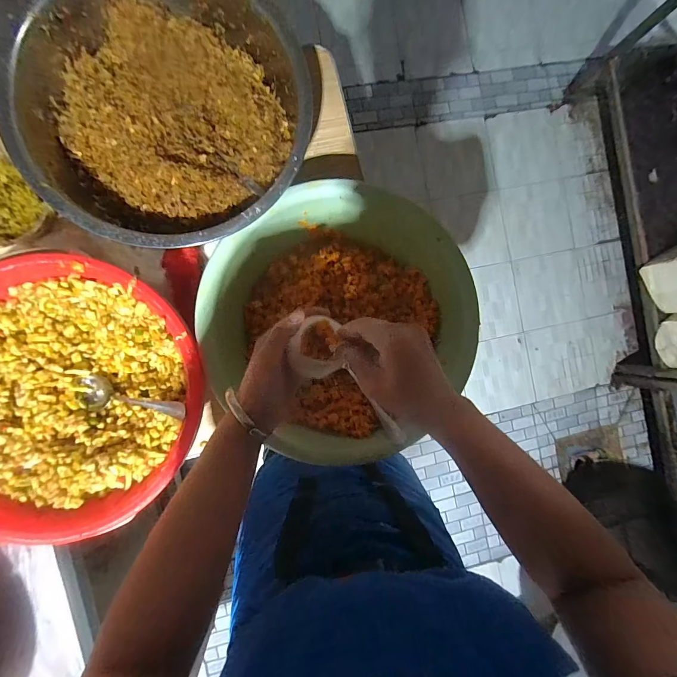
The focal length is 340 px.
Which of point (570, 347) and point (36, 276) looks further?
point (570, 347)

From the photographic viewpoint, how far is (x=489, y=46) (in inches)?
53.24

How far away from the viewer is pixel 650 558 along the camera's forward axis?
124.9 centimetres

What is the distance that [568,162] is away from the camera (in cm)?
138.4

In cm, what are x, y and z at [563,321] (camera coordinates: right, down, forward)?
(91.5, -6.9, 137.9)

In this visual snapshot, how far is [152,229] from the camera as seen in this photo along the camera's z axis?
471 millimetres

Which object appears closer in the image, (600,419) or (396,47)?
(396,47)

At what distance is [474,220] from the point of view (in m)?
1.358

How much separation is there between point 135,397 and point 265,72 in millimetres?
494

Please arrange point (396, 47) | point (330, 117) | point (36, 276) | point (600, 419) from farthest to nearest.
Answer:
1. point (600, 419)
2. point (396, 47)
3. point (330, 117)
4. point (36, 276)

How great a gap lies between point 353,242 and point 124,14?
41.2 cm

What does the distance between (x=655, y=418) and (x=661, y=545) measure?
1.488 ft

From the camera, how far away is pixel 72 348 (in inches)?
18.39

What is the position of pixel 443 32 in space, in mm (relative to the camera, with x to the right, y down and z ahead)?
(410, -1199, 1328)

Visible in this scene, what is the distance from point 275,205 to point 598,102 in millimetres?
1661

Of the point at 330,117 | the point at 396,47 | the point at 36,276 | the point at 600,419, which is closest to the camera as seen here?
the point at 36,276

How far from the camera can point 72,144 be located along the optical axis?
44.8 cm

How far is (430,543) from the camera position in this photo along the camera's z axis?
0.397 meters

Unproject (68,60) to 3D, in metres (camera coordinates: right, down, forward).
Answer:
(-0.351, -0.362, 0.441)

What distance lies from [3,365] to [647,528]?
1.903 meters

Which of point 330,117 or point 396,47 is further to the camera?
point 396,47

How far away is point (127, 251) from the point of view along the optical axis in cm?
51.4

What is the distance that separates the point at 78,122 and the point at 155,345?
30.6 cm
